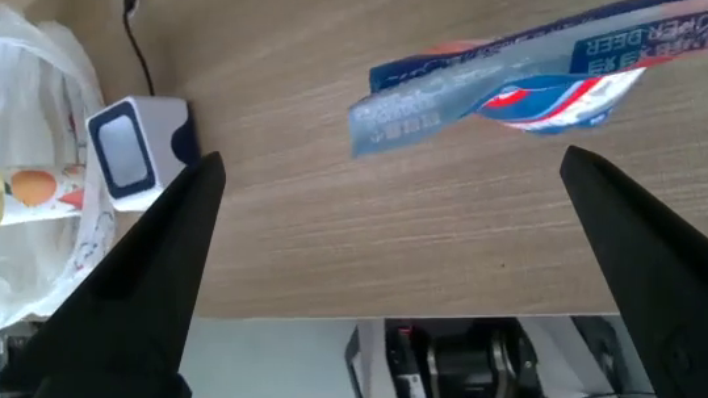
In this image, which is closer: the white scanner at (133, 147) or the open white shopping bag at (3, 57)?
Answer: the white scanner
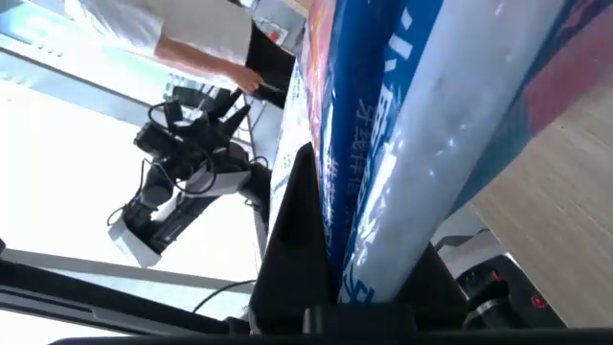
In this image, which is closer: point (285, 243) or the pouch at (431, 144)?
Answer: the pouch at (431, 144)
